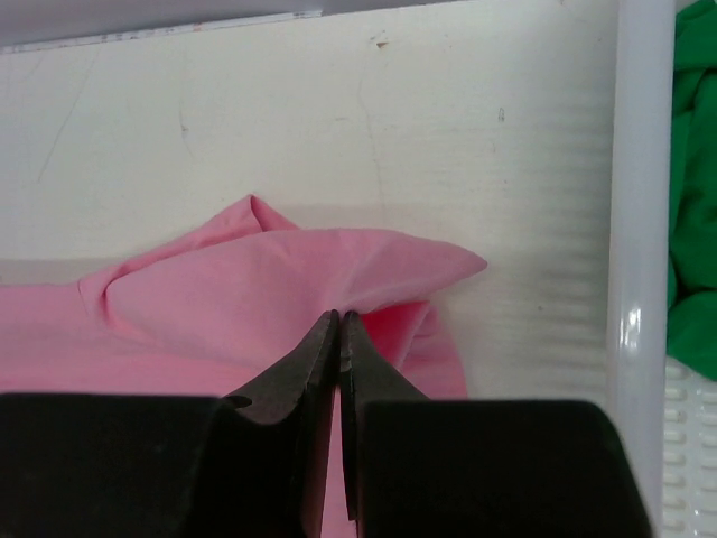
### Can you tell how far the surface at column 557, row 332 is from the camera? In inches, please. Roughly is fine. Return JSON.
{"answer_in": 8}

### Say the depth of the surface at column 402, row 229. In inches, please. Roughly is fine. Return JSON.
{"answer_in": 9}

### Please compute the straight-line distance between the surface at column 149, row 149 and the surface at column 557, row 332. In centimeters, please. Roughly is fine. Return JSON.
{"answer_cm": 27}

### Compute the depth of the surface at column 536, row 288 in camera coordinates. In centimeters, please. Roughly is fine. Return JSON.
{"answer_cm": 22}

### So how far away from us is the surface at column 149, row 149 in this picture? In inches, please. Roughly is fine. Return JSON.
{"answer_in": 11}

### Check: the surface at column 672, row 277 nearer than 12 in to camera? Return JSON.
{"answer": true}

